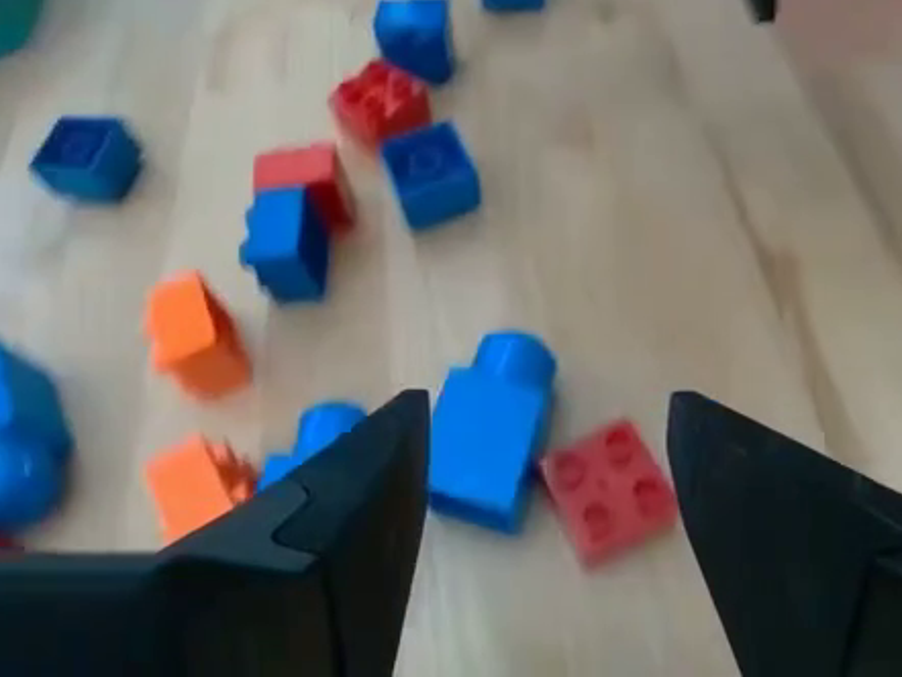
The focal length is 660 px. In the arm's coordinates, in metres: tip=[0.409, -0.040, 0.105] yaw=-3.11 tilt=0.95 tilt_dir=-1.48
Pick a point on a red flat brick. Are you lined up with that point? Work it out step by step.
Red flat brick: pixel (607, 488)
Spot straight below the gripper: (553, 581)
Offset right in the picture ≈ 0.017 m
Offset up in the picture ≈ 0.020 m
Picture right, in the arm's axes = (cos(yaw), sin(yaw)) = (cos(-3.11), sin(-3.11)) = (-1.000, -0.032)
Picture up, in the arm's axes = (-sin(yaw), cos(yaw)) = (0.032, -1.000)
Move = offset right · picture right + offset up · picture up = 0.017 · (-1.000, -0.032) + 0.020 · (0.032, -1.000) = (-0.016, -0.021) m
Goal = tip + move = (0.409, -0.040) + (-0.016, -0.021) = (0.393, -0.061) m
Length of the move = √((-0.016)² + (-0.021)²) = 0.026 m
Lined up (within 0.02 m)? 0.026 ≥ 0.02, so no
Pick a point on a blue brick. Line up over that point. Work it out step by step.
Blue brick: pixel (492, 429)
Spot straight below the gripper: (553, 581)
Offset right in the picture ≈ -0.016 m
Offset up in the picture ≈ 0.036 m
Picture right, in the arm's axes = (cos(yaw), sin(yaw)) = (cos(-3.11), sin(-3.11)) = (-1.000, -0.032)
Picture up, in the arm's axes = (-sin(yaw), cos(yaw)) = (0.032, -1.000)
Move = offset right · picture right + offset up · picture up = -0.016 · (-1.000, -0.032) + 0.036 · (0.032, -1.000) = (0.017, -0.035) m
Goal = tip + move = (0.409, -0.040) + (0.017, -0.035) = (0.426, -0.075) m
Length of the move = √(0.017² + (-0.035)²) = 0.039 m
Lined up before moving (within 0.02 m)? 0.039 ≥ 0.02, so no
